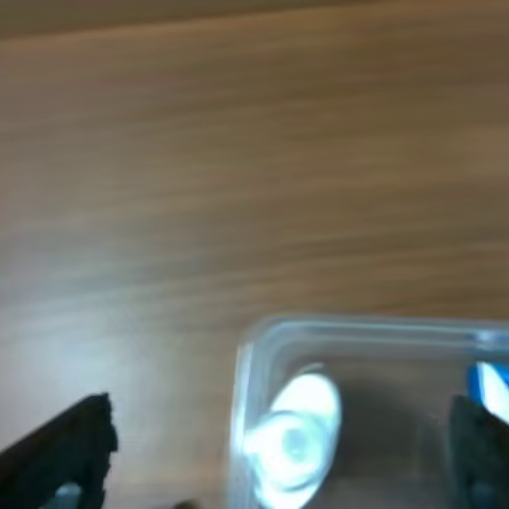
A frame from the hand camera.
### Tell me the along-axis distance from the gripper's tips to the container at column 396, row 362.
around 17.5 centimetres

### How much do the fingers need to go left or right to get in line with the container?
7.7 centimetres to the right

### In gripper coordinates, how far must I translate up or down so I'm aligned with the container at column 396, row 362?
12.8 centimetres down

